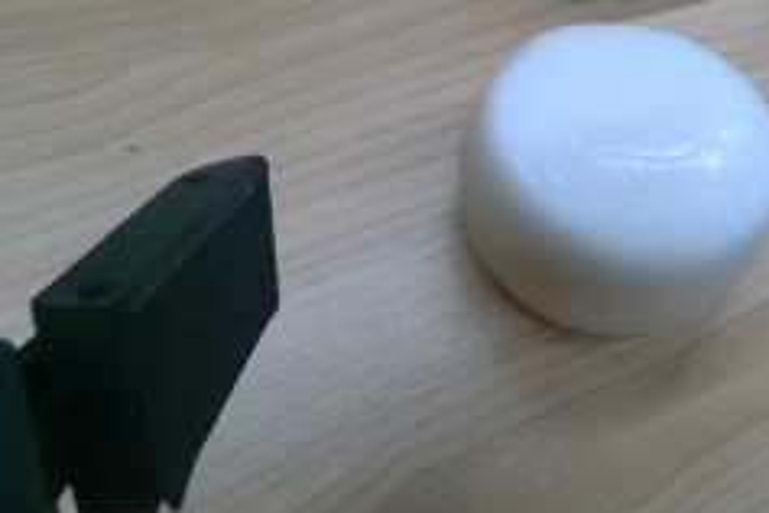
Please work out how wide the round white soap bar is.
2.4 inches
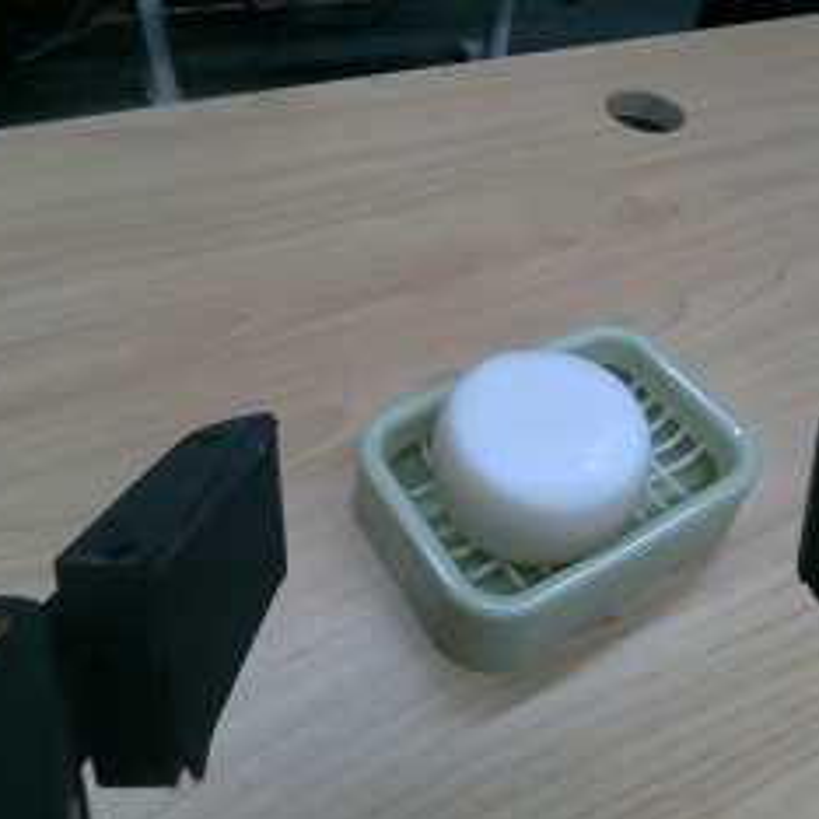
Please work out how wide the round white soap is.
2.5 inches
